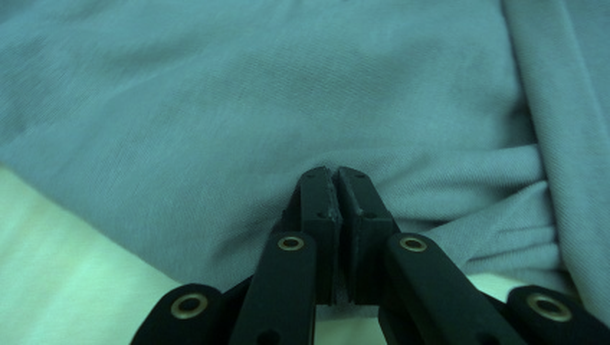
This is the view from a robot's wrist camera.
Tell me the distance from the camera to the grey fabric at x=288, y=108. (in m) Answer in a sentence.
By my estimate, the grey fabric at x=288, y=108 is 0.118 m from the camera.
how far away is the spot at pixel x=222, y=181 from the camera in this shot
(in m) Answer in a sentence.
The camera is separated from the spot at pixel x=222, y=181 by 0.101 m.
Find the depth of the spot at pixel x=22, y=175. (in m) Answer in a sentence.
The spot at pixel x=22, y=175 is at a depth of 0.114 m.
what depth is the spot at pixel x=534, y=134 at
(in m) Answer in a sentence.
The spot at pixel x=534, y=134 has a depth from the camera of 0.116 m.
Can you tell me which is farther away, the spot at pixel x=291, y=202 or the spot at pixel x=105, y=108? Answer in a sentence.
Depth comparison of the spot at pixel x=291, y=202 and the spot at pixel x=105, y=108: the farther is the spot at pixel x=105, y=108.
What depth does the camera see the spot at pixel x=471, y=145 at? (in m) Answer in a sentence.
By my estimate, the spot at pixel x=471, y=145 is 0.113 m from the camera.
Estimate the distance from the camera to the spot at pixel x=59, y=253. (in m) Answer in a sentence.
The spot at pixel x=59, y=253 has a depth from the camera of 0.116 m.
